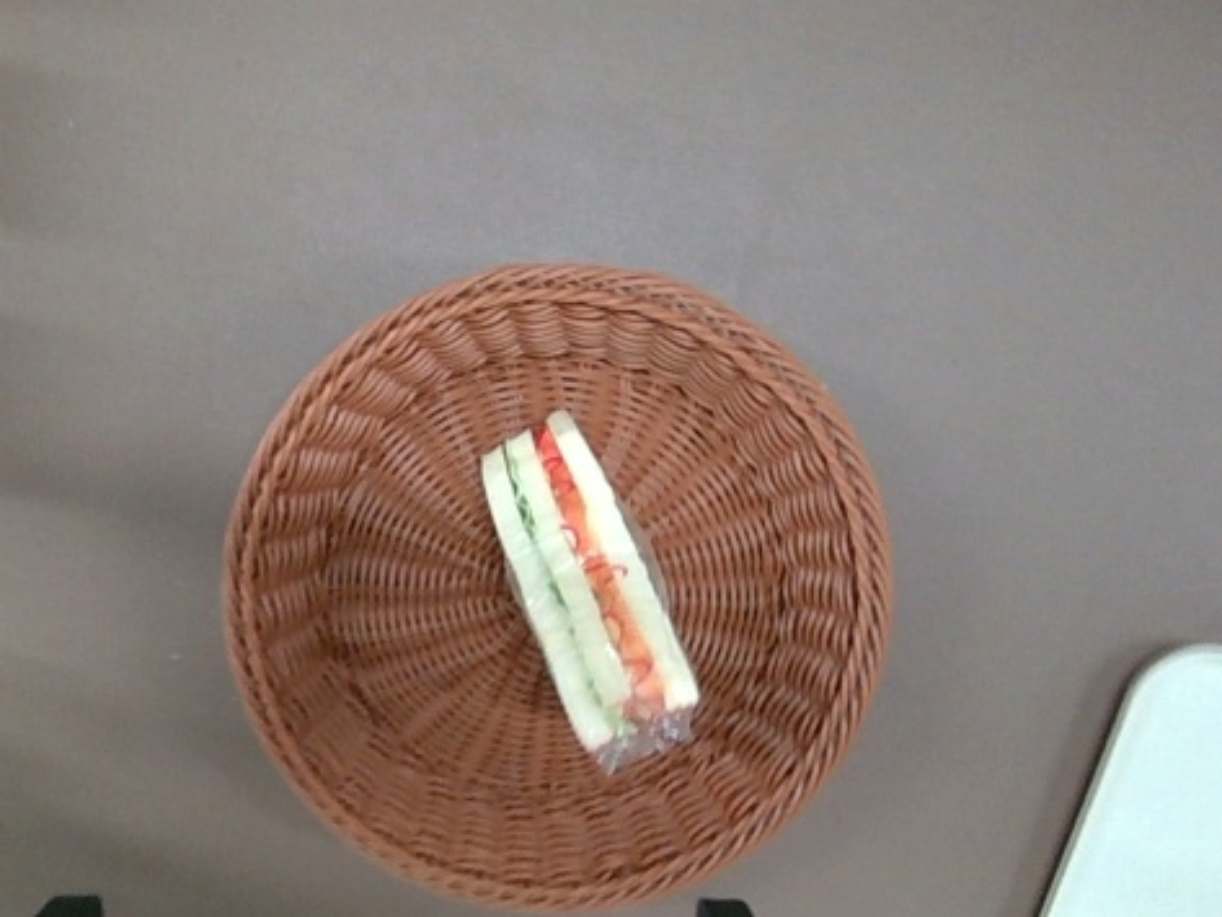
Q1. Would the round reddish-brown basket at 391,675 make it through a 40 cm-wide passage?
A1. Yes.

